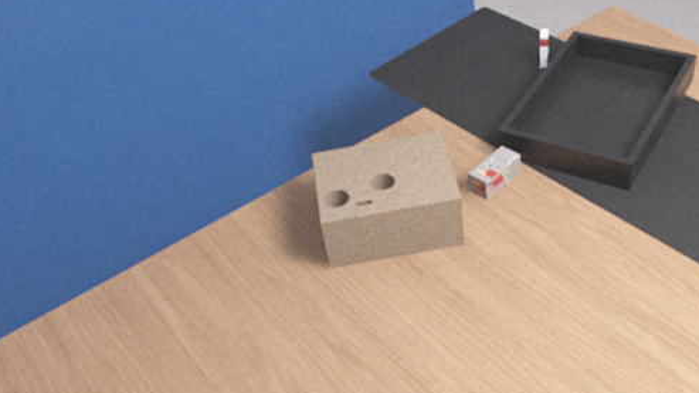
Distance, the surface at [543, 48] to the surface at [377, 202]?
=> about 40 cm
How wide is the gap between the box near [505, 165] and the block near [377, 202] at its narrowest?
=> about 2 cm
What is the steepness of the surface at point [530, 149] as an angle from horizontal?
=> about 90°
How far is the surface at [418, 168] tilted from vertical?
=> about 90°
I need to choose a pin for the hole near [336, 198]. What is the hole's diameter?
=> about 3 cm
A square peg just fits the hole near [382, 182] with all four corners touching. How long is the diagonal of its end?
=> about 3 cm
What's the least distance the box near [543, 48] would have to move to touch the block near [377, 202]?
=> about 26 cm
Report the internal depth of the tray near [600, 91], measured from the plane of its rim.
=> about 3 cm
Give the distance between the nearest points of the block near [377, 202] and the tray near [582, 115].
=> about 7 cm
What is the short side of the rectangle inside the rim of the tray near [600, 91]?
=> about 15 cm
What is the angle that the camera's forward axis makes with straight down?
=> about 49°
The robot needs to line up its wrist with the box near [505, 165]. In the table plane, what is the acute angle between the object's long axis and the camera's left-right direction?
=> about 44°
